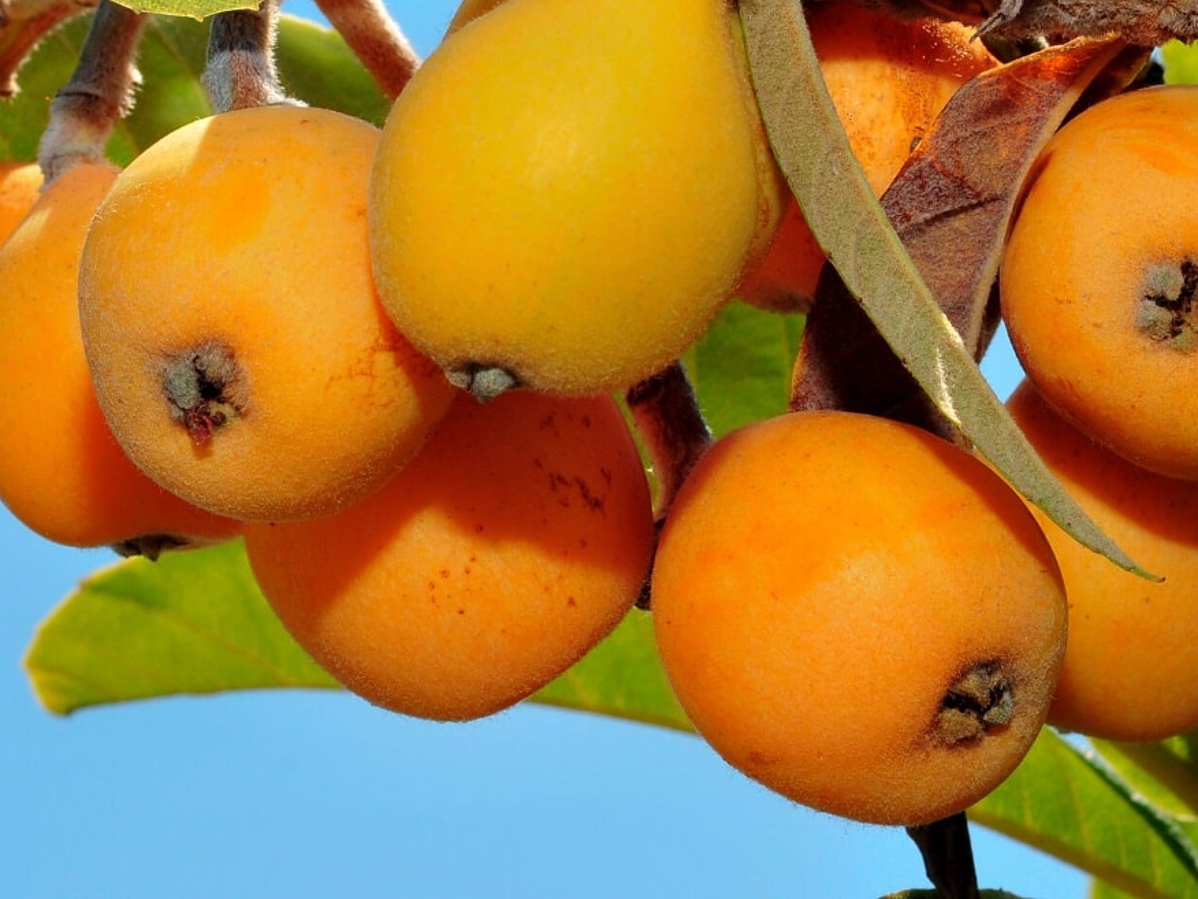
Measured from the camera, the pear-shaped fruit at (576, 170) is 251 mm away.
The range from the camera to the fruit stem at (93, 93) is 348 mm.
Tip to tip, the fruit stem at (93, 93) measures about 24 mm.
